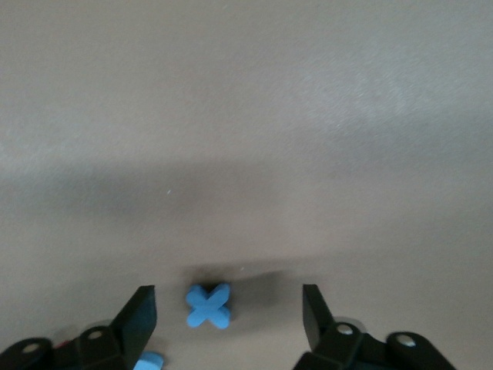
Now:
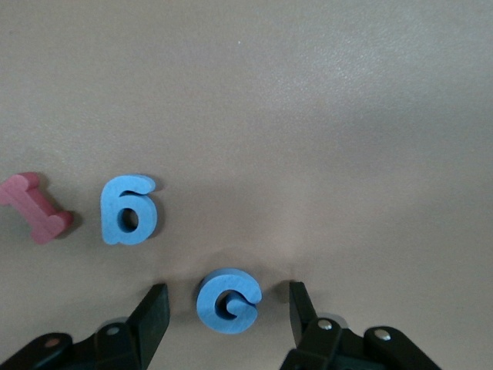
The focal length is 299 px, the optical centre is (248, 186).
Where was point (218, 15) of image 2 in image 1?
[229, 246]
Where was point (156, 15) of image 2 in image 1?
[182, 241]
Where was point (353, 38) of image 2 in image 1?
[334, 273]
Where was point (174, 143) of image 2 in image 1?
[182, 333]
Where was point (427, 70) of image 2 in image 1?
[391, 302]
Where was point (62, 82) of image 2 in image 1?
[103, 279]
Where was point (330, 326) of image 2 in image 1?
on the gripper
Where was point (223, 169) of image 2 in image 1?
[217, 355]
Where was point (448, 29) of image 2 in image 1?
[411, 274]
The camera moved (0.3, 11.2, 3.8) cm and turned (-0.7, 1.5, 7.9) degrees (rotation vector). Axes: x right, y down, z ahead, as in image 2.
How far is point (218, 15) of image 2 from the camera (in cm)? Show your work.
Same point in image 1: (229, 246)
Lens distortion: small
Without the rotation = (229, 246) rotated by (0.7, -1.5, -7.9) degrees = (229, 245)
Parallax in y = 245 − 15 = 230 px
Pixels from centre = 245 − 186 = 59 px
Depth = (focal length × move down − pixels from centre × move ahead) ÷ parallax = (299 × 11.2 − 59 × 3.8) ÷ 230 = (3348.8 − 224.2) ÷ 230 = 3124.6 ÷ 230 = 13.6 cm
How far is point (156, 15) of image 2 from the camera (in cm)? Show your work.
Same point in image 1: (182, 241)
Lens distortion: small
Without the rotation = (182, 241) rotated by (0.7, -1.5, -7.9) degrees = (182, 247)
Parallax in y = 247 − 15 = 232 px
Pixels from centre = 247 − 186 = 61 px
Depth = (focal length × move down − pixels from centre × move ahead) ÷ parallax = (299 × 11.2 − 61 × 3.8) ÷ 232 = (3348.8 − 231.8) ÷ 232 = 3117 ÷ 232 = 13.4 cm
